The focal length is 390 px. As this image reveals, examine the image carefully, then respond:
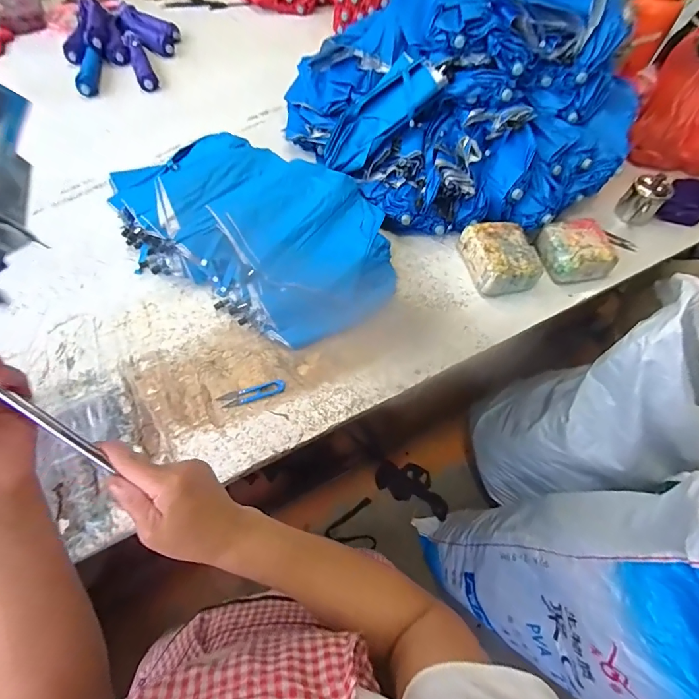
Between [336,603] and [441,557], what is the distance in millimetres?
935

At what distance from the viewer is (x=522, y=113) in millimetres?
795

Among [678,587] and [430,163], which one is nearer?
[678,587]

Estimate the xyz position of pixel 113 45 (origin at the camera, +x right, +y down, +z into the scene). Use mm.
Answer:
(-673, -868, 1118)

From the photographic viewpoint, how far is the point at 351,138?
33.66 inches

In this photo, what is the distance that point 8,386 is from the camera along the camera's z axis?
290 mm

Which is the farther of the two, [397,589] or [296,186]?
[296,186]

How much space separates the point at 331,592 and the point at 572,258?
76.8 centimetres

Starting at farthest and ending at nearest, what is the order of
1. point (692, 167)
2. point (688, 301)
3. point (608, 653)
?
point (692, 167) > point (688, 301) > point (608, 653)

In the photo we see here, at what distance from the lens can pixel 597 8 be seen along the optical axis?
0.80 m

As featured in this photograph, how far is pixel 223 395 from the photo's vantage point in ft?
2.23

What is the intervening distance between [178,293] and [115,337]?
0.14 metres

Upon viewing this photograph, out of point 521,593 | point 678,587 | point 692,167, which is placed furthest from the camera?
point 692,167

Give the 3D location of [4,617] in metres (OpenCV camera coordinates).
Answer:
(-0.249, 0.193, 0.283)

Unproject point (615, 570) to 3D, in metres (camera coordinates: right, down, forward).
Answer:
(0.427, 0.355, 0.629)

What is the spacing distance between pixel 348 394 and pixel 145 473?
16.09 inches

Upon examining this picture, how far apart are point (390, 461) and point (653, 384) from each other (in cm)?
80.4

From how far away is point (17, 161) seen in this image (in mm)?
306

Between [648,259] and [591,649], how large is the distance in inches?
30.31

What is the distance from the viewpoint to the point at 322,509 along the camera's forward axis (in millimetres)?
1290

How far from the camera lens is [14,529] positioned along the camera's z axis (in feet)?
0.93

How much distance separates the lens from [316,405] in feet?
2.22

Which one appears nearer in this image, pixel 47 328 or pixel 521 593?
pixel 47 328
